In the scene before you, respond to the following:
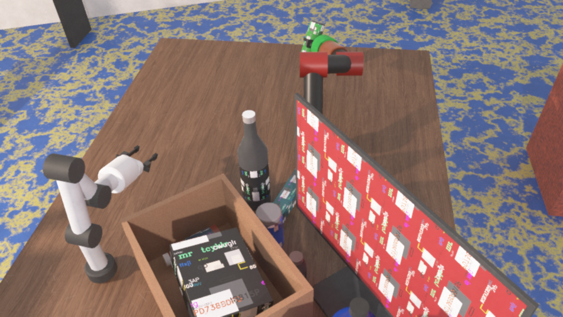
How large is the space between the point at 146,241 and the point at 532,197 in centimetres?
172.7

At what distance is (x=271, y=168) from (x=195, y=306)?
22.74 inches

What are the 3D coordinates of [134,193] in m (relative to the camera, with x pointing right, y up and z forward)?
(-0.418, -0.099, 1.348)

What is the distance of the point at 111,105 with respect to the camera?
269.1 cm

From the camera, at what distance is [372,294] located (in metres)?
0.997

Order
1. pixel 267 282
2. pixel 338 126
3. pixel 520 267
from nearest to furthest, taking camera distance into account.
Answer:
1. pixel 267 282
2. pixel 338 126
3. pixel 520 267

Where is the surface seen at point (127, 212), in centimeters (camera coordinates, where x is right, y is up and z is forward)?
(-41.9, -14.8, 129.6)

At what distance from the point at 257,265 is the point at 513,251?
48.49 inches

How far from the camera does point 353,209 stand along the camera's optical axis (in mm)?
921

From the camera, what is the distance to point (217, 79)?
1.754 meters

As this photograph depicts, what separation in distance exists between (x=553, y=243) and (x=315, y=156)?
56.50 inches

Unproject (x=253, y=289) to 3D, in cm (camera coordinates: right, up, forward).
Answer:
(-5.6, -26.1, 94.8)

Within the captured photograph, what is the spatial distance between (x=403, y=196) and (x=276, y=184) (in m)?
0.636

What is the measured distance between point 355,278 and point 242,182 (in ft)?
1.219

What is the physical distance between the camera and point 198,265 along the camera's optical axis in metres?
0.978

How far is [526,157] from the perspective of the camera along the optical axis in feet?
7.477

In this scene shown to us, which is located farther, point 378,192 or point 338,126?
point 338,126

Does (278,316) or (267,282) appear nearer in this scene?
(278,316)

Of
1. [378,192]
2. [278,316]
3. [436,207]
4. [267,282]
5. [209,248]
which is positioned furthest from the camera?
[436,207]

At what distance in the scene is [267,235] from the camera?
1.013 metres

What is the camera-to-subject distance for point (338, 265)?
115.2cm

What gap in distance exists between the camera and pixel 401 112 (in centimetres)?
157.9
